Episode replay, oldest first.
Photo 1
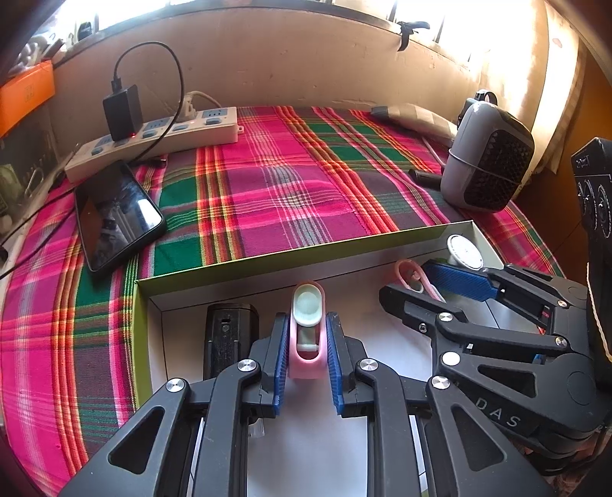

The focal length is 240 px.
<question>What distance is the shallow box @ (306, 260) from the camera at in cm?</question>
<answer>The shallow box @ (306, 260) sits about 12.7cm away.</answer>
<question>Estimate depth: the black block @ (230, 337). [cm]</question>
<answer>I'd say 10.1cm.</answer>
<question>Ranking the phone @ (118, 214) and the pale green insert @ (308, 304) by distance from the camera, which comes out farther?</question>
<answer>The phone, it's more distant.</answer>
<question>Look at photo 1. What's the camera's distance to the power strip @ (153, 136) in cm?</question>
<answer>20.6cm, roughly.</answer>
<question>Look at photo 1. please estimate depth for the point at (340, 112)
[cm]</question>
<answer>About 36.6cm from the camera.</answer>
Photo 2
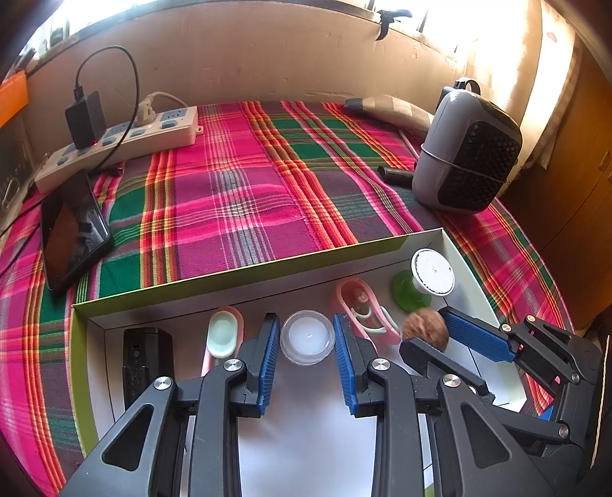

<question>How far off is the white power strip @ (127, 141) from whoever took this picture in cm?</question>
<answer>I'd say 18.3cm.</answer>
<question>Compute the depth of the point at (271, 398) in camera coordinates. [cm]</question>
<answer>It's 10.6cm away.</answer>
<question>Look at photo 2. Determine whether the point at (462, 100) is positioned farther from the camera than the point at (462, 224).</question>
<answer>nope</answer>
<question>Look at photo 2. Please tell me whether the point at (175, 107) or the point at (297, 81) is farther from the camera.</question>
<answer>It's the point at (297, 81).</answer>
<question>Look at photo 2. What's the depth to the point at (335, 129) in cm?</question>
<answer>Maybe 29.6cm.</answer>
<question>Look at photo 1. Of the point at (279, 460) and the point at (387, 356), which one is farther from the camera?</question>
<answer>The point at (387, 356), I'd say.</answer>
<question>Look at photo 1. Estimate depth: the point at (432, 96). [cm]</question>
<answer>41.2cm from the camera.</answer>
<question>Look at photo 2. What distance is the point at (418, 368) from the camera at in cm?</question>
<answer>It's roughly 10.5cm from the lens.</answer>
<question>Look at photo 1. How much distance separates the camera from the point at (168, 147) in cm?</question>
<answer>Approximately 21.9cm.</answer>
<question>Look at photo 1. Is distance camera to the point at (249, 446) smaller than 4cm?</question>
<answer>nope</answer>
